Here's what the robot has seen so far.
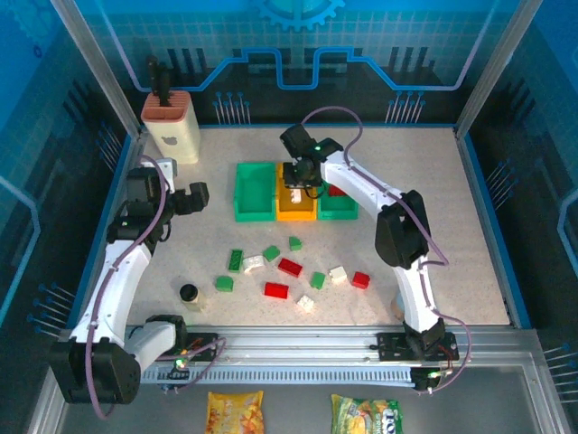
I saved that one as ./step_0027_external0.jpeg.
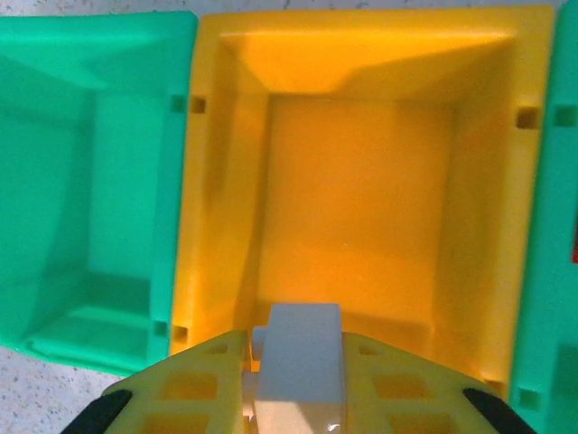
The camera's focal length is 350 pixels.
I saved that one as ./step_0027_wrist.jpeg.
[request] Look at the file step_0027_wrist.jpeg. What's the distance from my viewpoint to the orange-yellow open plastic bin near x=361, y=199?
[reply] 7.7 inches
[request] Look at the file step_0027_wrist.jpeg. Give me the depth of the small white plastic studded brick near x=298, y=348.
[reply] 3.1 inches
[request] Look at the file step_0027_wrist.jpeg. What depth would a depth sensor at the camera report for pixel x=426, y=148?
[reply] 7.3 inches
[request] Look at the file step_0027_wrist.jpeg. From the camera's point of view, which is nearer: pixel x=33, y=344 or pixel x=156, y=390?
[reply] pixel x=156, y=390
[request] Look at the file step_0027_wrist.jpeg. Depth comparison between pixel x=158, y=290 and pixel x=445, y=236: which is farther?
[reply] pixel x=445, y=236
